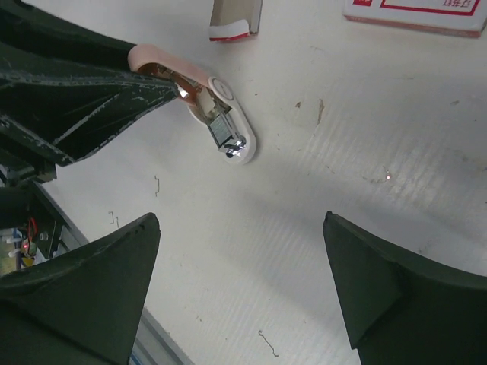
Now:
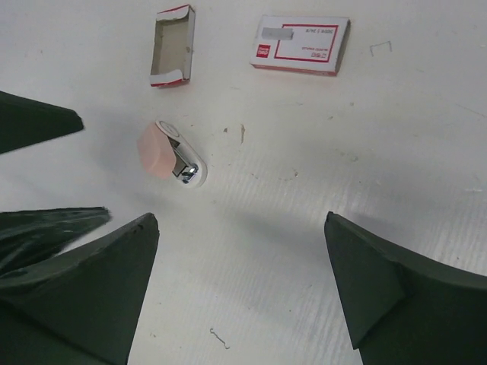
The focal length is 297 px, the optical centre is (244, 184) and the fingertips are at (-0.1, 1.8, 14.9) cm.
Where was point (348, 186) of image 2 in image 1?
[466, 204]
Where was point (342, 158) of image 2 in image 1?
[464, 165]
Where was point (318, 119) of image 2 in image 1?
[435, 102]
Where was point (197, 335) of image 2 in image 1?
[244, 333]
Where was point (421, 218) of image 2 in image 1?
out of view
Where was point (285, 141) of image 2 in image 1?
[379, 130]
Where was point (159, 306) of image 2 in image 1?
[207, 292]
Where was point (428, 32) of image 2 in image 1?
out of view
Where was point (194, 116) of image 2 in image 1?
[260, 83]
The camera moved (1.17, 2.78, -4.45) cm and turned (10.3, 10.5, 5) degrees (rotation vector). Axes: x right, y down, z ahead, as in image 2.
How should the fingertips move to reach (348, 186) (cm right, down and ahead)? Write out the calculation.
Match in image 1: (466, 204)
Lens distortion: small
With the camera's turn undone = (466, 204) rotated by (-10.3, -10.5, -5) degrees = (397, 238)
Parallax in y = 238 - 186 = 52 px
Pixels from centre = 238 - 184 = 54 px
Depth = (focal length × move down - pixels from centre × move ahead) / parallax = (297 × 2.78 - 54 × (-4.45)) / 52 = (825.66 - (-240.3)) / 52 = 1065.96 / 52 = 20.5 cm
Right of the camera = (x - centre x) × depth / focal length = (348 - 244) × 20.5 / 297 = 7.2 cm
Down from the camera = (y - centre y) × depth / focal length = (186 - 184) × 20.5 / 297 = 0.1 cm
Offset = (right, down, depth) - fingertips = (7.2, 0.1, 20.5) - (-0.1, 1.8, 14.9) = (7.3, -1.7, 5.6) cm
Between the fingers? no
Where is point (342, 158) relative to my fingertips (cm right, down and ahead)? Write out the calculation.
Match in image 1: (464, 165)
Lens distortion: small
With the camera's turn undone = (464, 165) rotated by (-10.3, -10.5, -5) degrees = (389, 203)
Parallax in x = 389 - 342 = 47 px
Pixels from centre = 389 - 244 = 145 px
Depth = (focal length × move right - pixels from centre × move ahead) / parallax = (297 × 1.17 - 145 × (-4.45)) / 47 = (347.49 - (-645.25)) / 47 = 992.74 / 47 = 21.1 cm
Right of the camera = (x - centre x) × depth / focal length = (342 - 244) × 21.1 / 297 = 7.0 cm
Down from the camera = (y - centre y) × depth / focal length = (158 - 184) × 21.1 / 297 = -1.8 cm
Offset = (right, down, depth) - fingertips = (7.0, -1.8, 21.1) - (-0.1, 1.8, 14.9) = (7.1, -3.6, 6.2) cm
Between the fingers? no
